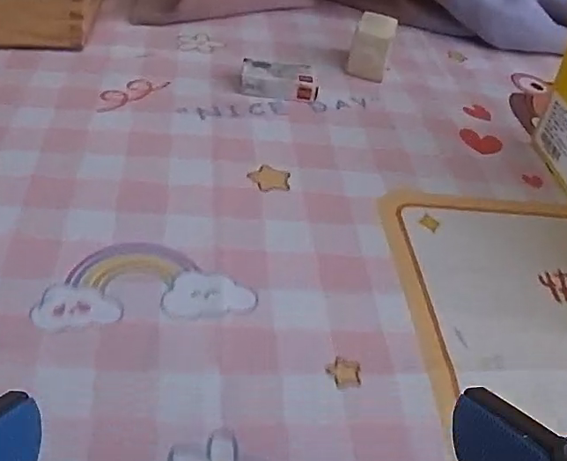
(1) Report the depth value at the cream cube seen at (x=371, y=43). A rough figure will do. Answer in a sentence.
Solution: Relative to the camera, the cream cube seen at (x=371, y=43) sits at a depth of 49 centimetres.
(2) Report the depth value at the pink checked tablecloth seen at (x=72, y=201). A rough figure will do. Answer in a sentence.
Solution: Relative to the camera, the pink checked tablecloth seen at (x=72, y=201) sits at a depth of 34 centimetres.
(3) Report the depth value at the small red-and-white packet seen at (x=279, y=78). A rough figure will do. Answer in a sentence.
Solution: Relative to the camera, the small red-and-white packet seen at (x=279, y=78) sits at a depth of 46 centimetres.
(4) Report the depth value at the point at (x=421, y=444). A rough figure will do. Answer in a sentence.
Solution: Relative to the camera, the point at (x=421, y=444) sits at a depth of 26 centimetres.
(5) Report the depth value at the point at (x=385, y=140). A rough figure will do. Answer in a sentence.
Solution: Relative to the camera, the point at (x=385, y=140) sits at a depth of 44 centimetres.
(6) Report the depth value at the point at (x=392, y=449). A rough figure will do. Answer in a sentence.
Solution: Relative to the camera, the point at (x=392, y=449) sits at a depth of 26 centimetres.
